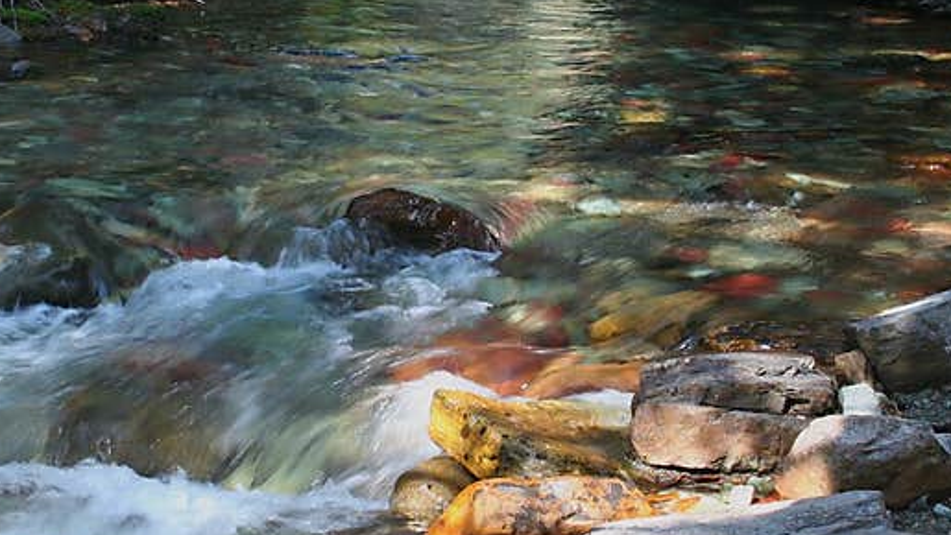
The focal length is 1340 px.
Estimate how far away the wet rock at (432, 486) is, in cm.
433.2
